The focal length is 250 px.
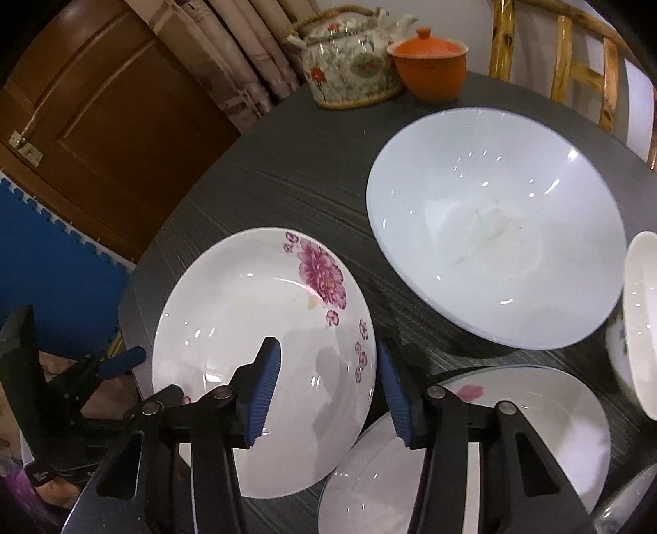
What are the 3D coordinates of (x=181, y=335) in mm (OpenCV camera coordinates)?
(-123, 48, 184)

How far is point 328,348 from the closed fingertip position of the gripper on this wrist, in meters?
0.022

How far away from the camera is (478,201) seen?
0.141 meters

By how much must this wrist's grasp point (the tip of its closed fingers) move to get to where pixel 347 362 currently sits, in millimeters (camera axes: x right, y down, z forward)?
(10, 11, 9)

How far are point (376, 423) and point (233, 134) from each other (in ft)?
3.004

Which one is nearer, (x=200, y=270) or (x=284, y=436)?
(x=284, y=436)

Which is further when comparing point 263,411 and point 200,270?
point 200,270

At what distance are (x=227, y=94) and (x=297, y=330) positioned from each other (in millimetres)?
716

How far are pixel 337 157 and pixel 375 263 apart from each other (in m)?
0.121

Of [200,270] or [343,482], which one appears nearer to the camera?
[343,482]

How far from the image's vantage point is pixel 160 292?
0.250 meters

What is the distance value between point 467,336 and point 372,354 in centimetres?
6.3

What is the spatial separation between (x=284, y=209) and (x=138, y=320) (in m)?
0.233

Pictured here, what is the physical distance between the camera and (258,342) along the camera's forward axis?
6.83 inches

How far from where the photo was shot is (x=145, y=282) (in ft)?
0.893

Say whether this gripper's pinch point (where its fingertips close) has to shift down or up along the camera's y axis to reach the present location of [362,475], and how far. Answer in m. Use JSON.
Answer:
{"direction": "down", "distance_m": 0.066}

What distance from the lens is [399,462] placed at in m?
0.106

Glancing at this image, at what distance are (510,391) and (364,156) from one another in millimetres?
214

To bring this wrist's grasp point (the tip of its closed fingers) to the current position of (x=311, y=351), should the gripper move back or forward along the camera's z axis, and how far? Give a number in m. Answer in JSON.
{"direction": "forward", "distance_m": 0.025}

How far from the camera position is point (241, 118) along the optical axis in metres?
0.628

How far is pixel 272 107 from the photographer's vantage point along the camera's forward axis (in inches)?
23.49

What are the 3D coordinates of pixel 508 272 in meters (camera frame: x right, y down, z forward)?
(0.105, -0.004, 0.119)

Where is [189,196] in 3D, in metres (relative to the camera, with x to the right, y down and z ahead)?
(-0.196, -0.117, 0.308)

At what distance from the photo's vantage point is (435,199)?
0.141m

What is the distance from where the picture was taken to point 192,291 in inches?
7.38

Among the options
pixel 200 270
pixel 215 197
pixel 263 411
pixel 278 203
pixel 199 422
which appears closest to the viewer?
pixel 199 422

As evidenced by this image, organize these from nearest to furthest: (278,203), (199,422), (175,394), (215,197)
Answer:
(199,422)
(175,394)
(278,203)
(215,197)
